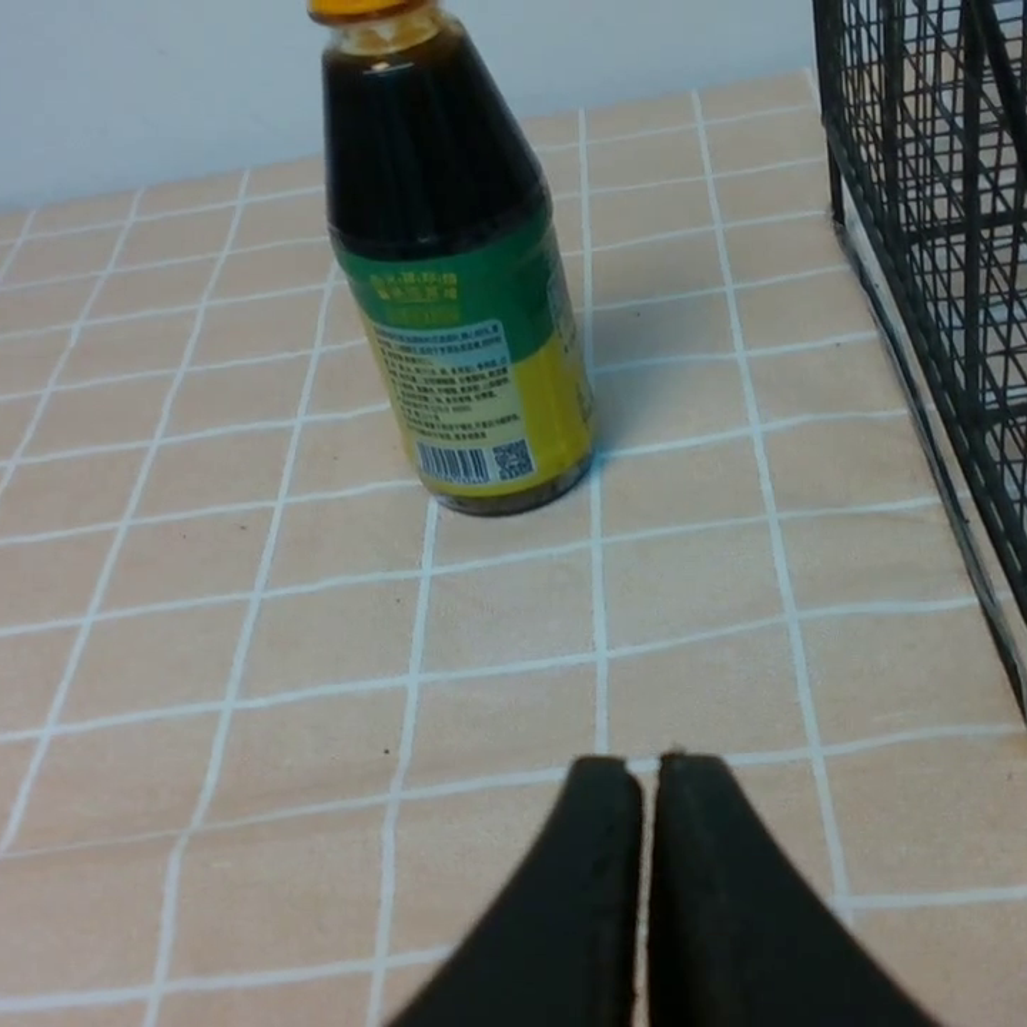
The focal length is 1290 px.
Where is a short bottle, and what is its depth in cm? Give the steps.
Pixel: (460, 315)
Edges: (342, 271), (552, 228)
Span in pixels = √((552 - 342)² + (271 - 228)²) = 214 px
True span ≈ 5.2 cm
Depth = focal length × true span / span in pixels = 1290 × 5.2 / 214 = 31.3 cm
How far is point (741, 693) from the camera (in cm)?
30.5
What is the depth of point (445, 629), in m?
0.34
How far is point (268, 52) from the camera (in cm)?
52.9
